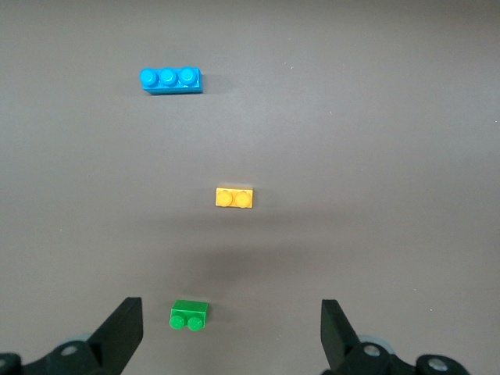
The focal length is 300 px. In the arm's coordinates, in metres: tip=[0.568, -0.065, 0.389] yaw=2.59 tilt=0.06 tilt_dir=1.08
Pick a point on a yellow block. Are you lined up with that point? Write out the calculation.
Yellow block: at (228, 197)
Going straight down, the gripper lands at: (245, 195)
Error right in the picture: about -0.029 m
Error up in the picture: about -0.002 m
Picture right, in the arm's axes = (cos(yaw), sin(yaw)) = (cos(2.59), sin(2.59)) = (-0.852, 0.524)
Picture up, in the arm's axes = (-sin(yaw), cos(yaw)) = (-0.524, -0.852)
Move = error right * picture right + error up * picture up = -0.029 * (-0.852, 0.524) + (-0.002) * (-0.524, -0.852) = (0.026, -0.013) m
New position = tip + move = (0.568, -0.065) + (0.026, -0.013) = (0.594, -0.078) m
Length of the move = sqrt(0.026^2 + (-0.013)^2) = 0.029 m
Lined up (within 0.02 m)? 0.029 >= 0.02, so no
